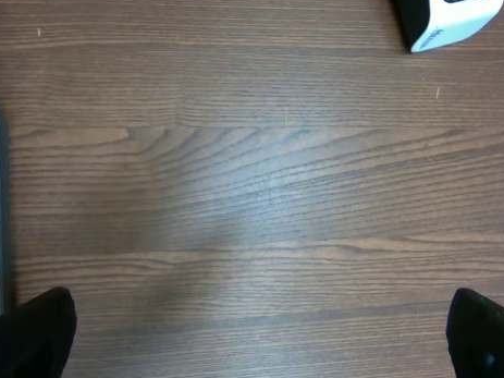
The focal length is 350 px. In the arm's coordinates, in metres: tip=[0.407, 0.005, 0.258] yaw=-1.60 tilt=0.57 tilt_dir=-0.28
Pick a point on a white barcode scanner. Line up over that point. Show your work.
White barcode scanner: at (444, 12)
Going straight down, the gripper lands at: (213, 241)
Gap right in the image ~ 0.219 m
Gap up in the image ~ 0.229 m
Image right, in the arm's axes = (cos(yaw), sin(yaw)) = (cos(-1.60), sin(-1.60)) = (-0.029, -1.000)
Image up, in the arm's axes = (-sin(yaw), cos(yaw)) = (1.000, -0.029)
Move = gap right * image right + gap up * image up = 0.219 * (-0.029, -1.000) + 0.229 * (1.000, -0.029) = (0.223, -0.226) m
Goal = tip + move = (0.407, 0.005) + (0.223, -0.226) = (0.630, -0.221) m
Length of the move = sqrt(0.223**2 + (-0.226)**2) = 0.317 m
Lined up already (within 0.02 m)? 0.317 >= 0.02, so no
